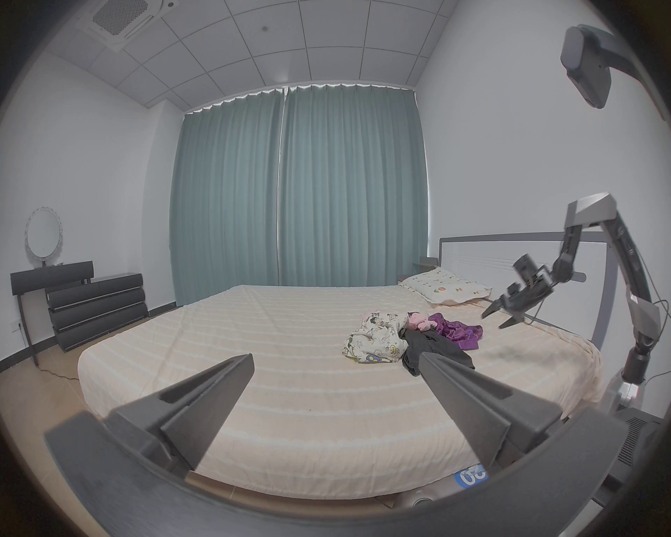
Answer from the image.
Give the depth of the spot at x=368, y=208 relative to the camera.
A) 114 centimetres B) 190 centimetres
B
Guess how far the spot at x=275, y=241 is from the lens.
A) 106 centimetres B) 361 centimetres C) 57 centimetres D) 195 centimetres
D
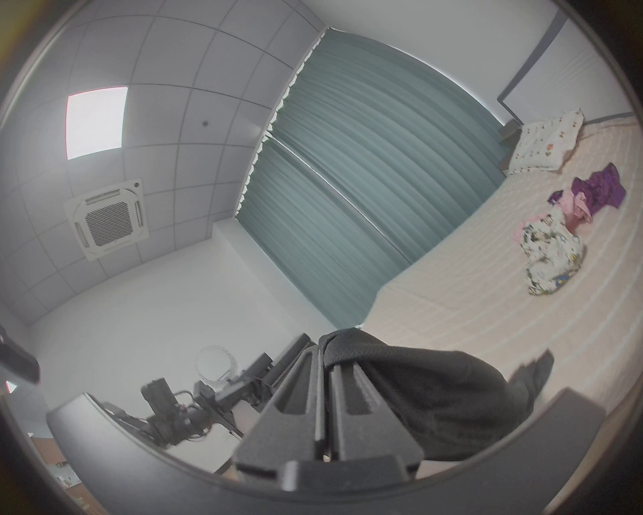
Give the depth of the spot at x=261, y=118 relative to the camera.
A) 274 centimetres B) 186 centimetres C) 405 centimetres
B
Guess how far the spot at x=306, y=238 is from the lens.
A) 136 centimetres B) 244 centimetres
B
